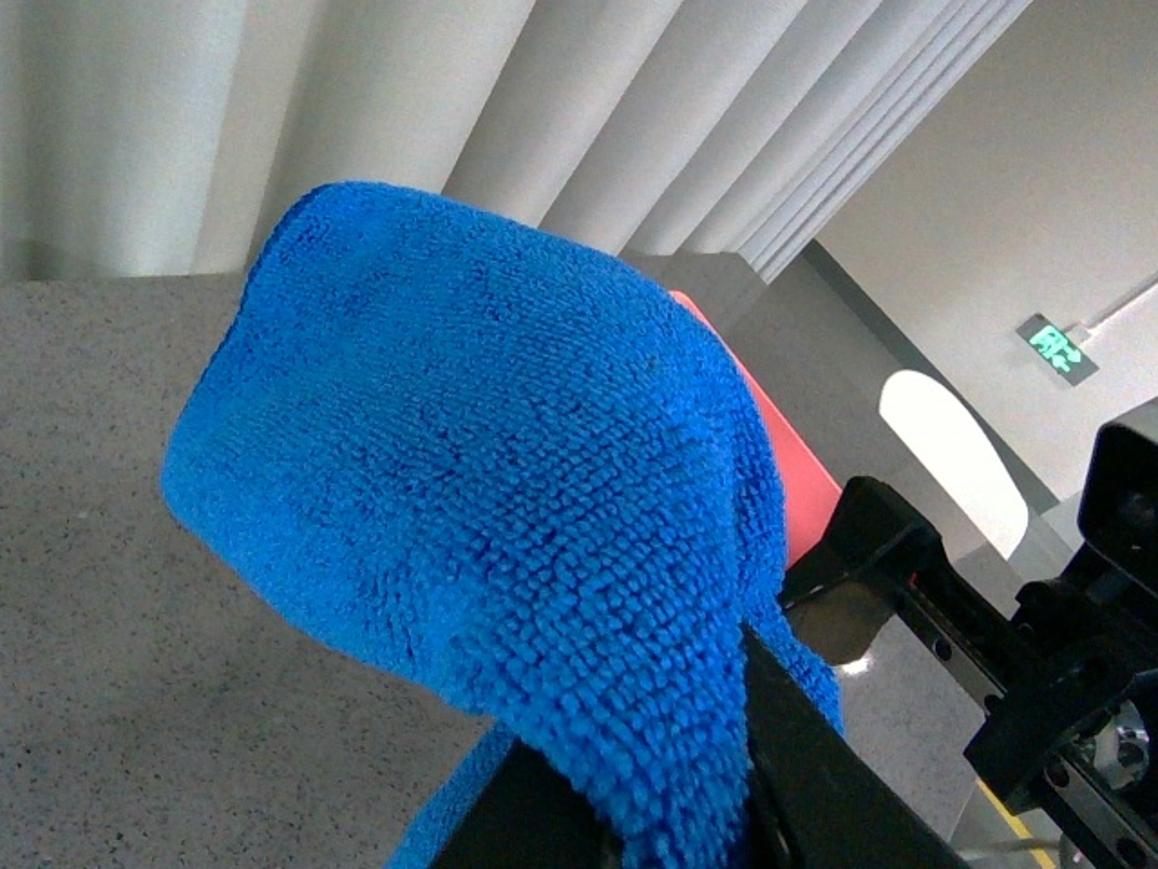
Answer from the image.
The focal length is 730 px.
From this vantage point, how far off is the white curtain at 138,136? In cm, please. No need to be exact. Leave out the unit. 44
